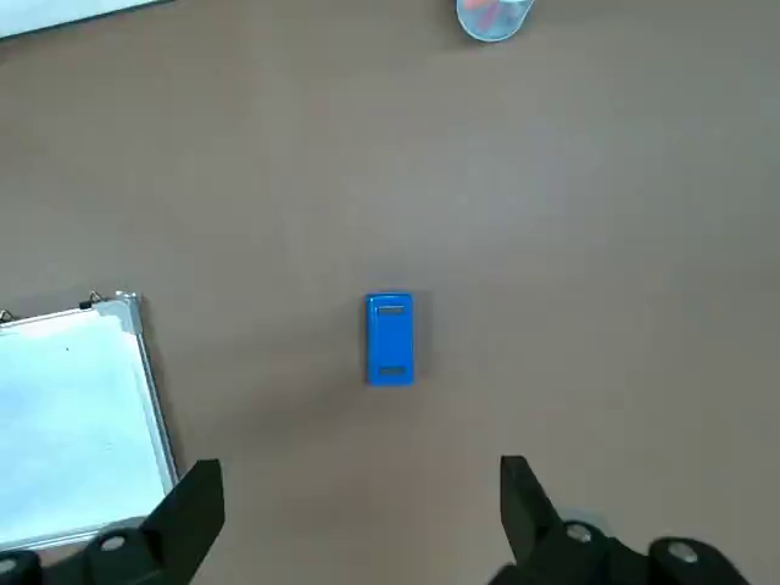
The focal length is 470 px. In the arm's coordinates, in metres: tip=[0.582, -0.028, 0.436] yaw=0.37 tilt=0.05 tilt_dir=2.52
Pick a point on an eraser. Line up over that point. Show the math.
Eraser: pixel (390, 339)
Where the gripper would land: (395, 317)
Error right in the image ≈ -0.006 m
Error up in the image ≈ -0.026 m
Image right, in the arm's axes = (cos(yaw), sin(yaw)) = (cos(0.37), sin(0.37)) = (0.932, 0.362)
Image up, in the arm's axes = (-sin(yaw), cos(yaw)) = (-0.362, 0.932)
Move = error right * image right + error up * image up = -0.006 * (0.932, 0.362) + (-0.026) * (-0.362, 0.932) = (0.004, -0.026) m
Goal = tip + move = (0.582, -0.028) + (0.004, -0.026) = (0.586, -0.054) m
Length of the move = sqrt(0.004^2 + (-0.026)^2) = 0.026 m
Lined up already (within 0.02 m)? 0.026 >= 0.02, so no
